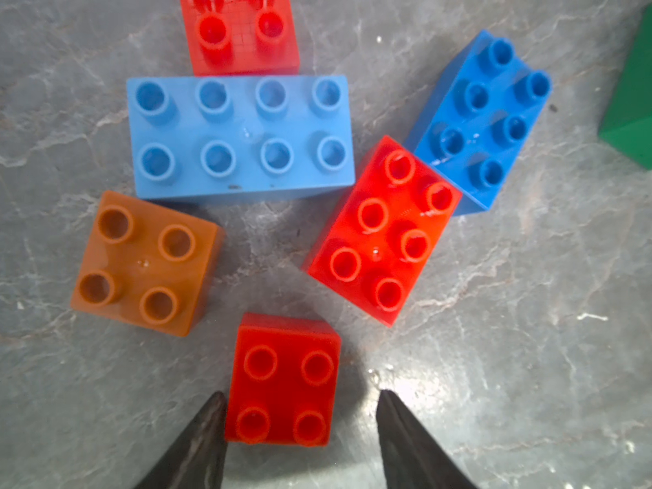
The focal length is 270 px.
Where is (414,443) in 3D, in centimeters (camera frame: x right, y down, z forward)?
(2.2, 4.7, 7.1)

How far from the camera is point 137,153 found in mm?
71

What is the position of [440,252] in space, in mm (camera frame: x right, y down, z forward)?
(45, 3, 113)

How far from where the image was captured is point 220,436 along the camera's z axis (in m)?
0.079

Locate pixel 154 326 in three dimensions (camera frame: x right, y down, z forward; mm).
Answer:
(-47, 21, 71)

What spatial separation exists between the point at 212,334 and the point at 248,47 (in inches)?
3.41

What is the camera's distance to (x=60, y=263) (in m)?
0.082

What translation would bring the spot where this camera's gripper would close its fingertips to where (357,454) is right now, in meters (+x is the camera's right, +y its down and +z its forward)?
(0.020, 0.023, 0.010)

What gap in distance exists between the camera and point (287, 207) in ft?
0.325

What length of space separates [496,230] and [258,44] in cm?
10.9

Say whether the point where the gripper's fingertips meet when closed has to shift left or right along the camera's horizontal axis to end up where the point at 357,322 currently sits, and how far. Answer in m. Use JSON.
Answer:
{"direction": "right", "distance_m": 0.020}

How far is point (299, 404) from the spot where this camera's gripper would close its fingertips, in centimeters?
1.8

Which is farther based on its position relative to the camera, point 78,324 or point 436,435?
point 436,435

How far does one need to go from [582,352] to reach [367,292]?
0.111 metres

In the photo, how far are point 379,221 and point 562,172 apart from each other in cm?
9.7

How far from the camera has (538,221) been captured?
0.124 meters

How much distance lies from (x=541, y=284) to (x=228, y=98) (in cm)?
13.8

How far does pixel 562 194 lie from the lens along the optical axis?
0.127m

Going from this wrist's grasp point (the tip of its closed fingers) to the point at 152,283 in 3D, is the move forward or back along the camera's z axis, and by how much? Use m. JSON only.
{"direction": "back", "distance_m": 0.023}

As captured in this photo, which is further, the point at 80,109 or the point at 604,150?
the point at 604,150

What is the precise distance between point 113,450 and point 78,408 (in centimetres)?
1.8

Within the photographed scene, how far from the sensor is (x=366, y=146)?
0.107 meters

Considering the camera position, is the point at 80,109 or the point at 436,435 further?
the point at 436,435

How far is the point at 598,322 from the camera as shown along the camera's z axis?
0.130 m

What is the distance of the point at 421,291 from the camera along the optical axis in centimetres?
11.1
